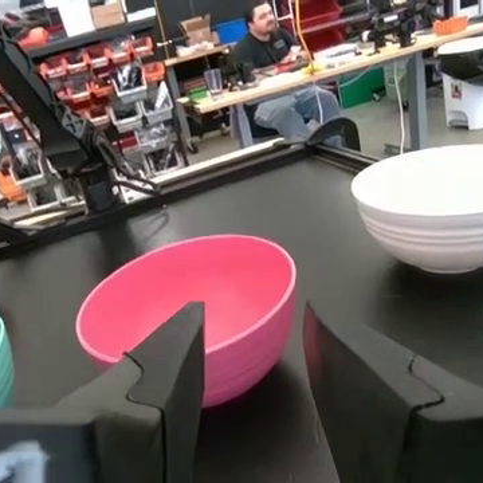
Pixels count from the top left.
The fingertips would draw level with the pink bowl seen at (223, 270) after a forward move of 22.6 centimetres.
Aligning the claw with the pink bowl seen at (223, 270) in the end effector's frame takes 0.1 centimetres to the left and 9.0 centimetres down.
